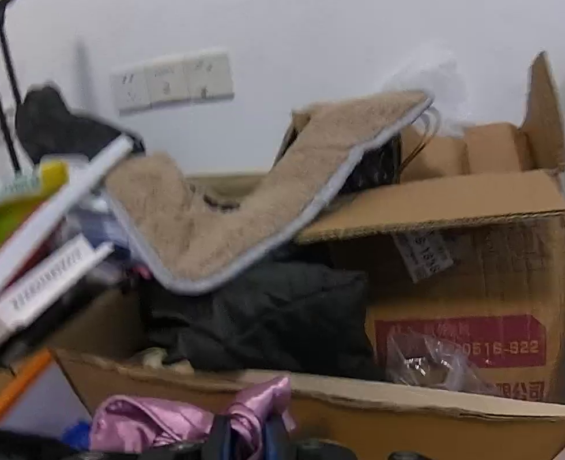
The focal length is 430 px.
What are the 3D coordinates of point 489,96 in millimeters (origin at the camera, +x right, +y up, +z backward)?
(326, 227, -604)

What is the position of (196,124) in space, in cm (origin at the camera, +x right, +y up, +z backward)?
(-15.3, 19.8, -76.9)

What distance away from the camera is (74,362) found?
0.774 feet

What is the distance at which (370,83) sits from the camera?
65.8cm

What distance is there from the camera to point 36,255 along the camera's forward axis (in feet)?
1.006

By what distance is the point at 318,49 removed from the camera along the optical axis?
660 millimetres

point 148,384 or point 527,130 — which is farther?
point 527,130

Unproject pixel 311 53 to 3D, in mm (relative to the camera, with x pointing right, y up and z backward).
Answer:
(50, 292, -666)

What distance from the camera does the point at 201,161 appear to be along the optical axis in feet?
2.612

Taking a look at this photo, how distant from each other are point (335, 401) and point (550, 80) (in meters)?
0.314

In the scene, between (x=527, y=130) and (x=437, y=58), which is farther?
(x=437, y=58)

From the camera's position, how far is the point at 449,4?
56.8 cm

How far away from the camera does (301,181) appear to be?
344mm

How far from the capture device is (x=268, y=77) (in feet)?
2.300

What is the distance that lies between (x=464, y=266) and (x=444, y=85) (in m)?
0.383

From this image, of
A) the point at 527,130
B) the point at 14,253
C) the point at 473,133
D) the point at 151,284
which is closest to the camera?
the point at 14,253

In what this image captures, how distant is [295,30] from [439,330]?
0.533 m

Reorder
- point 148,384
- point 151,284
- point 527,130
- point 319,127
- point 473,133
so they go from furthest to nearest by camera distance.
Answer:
1. point 473,133
2. point 527,130
3. point 319,127
4. point 151,284
5. point 148,384

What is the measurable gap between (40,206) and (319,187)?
0.259 metres

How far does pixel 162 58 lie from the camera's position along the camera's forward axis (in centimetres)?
73.1

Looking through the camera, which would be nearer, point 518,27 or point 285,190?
point 285,190

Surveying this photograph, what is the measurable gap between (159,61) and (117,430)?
28.69 inches

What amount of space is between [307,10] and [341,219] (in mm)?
486
